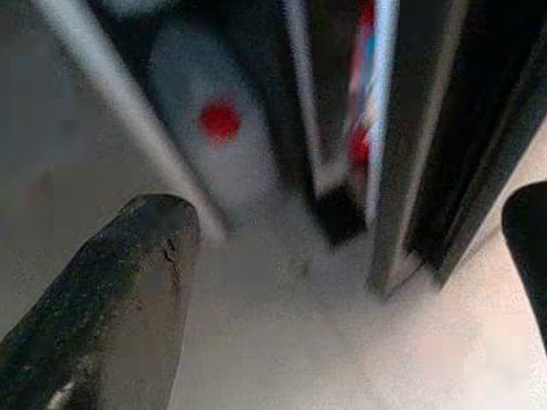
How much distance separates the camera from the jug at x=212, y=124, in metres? 0.568 m
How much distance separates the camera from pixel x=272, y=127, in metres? 0.615 m
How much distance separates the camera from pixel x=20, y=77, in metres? 0.946 m
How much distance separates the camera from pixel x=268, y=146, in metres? 0.636 m
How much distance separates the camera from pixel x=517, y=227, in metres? 0.097 m
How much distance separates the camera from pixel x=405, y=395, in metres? 0.698 m
